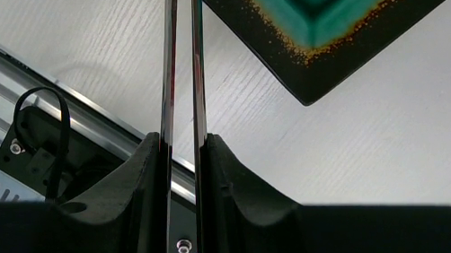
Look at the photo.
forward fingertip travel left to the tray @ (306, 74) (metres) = 0.10
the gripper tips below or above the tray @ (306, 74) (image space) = below
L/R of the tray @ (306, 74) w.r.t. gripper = right
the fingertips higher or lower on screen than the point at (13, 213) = higher
